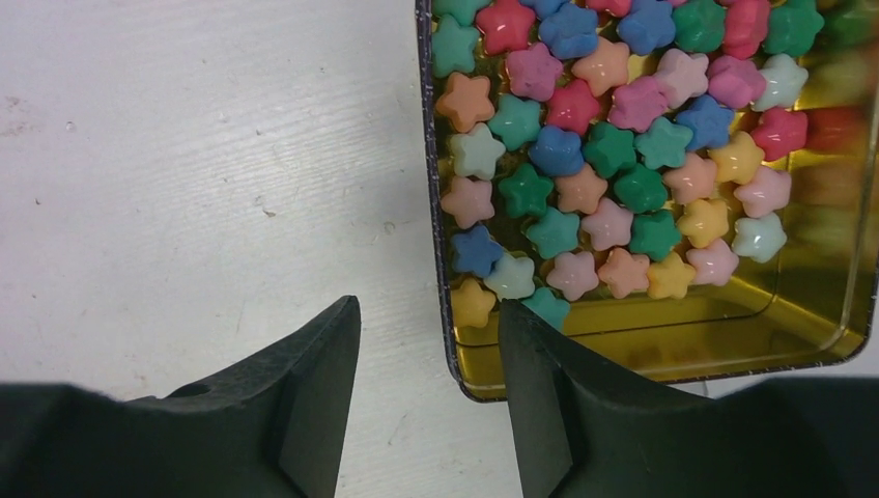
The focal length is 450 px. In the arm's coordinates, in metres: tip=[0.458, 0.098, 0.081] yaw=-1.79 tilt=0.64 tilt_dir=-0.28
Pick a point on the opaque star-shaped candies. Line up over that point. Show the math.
Opaque star-shaped candies: at (560, 151)
Where the gripper would land: (422, 252)
Error right in the image ≈ 0.057 m
Error up in the image ≈ 0.048 m
Image right, in the arm's axes = (cos(yaw), sin(yaw)) = (cos(-1.79), sin(-1.79)) = (-0.217, -0.976)
Image up, in the arm's axes = (-sin(yaw), cos(yaw)) = (0.976, -0.217)
Move = error right · image right + error up · image up = 0.057 · (-0.217, -0.976) + 0.048 · (0.976, -0.217) = (0.034, -0.066) m
Target = tip + move = (0.458, 0.098) + (0.034, -0.066) = (0.492, 0.032) m
Length of the move = √(0.034² + (-0.066)²) = 0.074 m
Lined up to begin with (within 0.02 m)? 0.074 ≥ 0.02, so no
